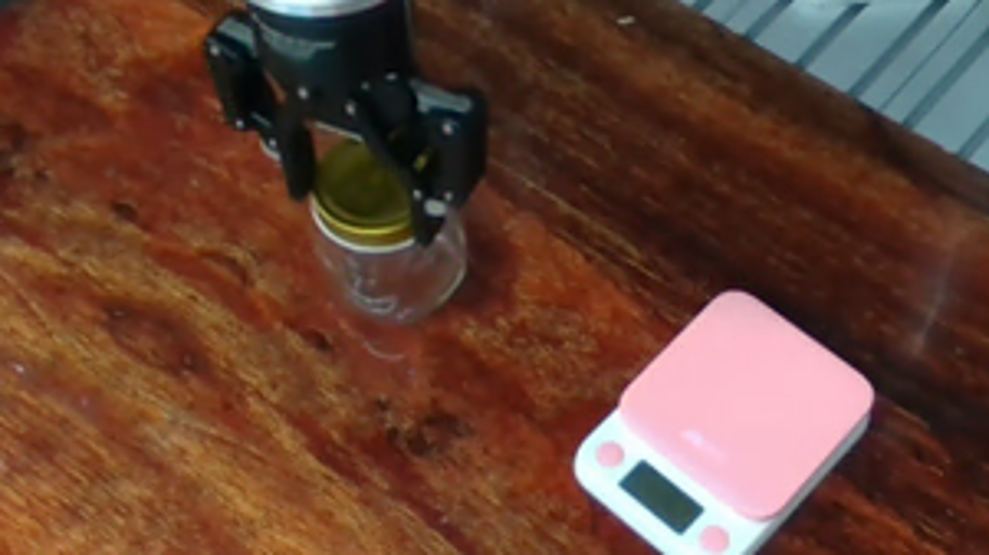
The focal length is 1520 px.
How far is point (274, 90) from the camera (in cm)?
76.4
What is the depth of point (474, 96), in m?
0.703
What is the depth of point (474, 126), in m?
0.712
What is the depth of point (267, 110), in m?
0.766
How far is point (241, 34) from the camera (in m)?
0.729
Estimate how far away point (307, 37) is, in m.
0.654
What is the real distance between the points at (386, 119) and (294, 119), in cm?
5.2
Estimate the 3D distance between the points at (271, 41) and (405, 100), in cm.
6.6
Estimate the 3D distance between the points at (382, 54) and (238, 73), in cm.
9.9
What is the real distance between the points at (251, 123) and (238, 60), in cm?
3.6
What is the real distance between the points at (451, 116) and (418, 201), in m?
0.065
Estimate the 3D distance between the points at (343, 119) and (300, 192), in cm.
8.5
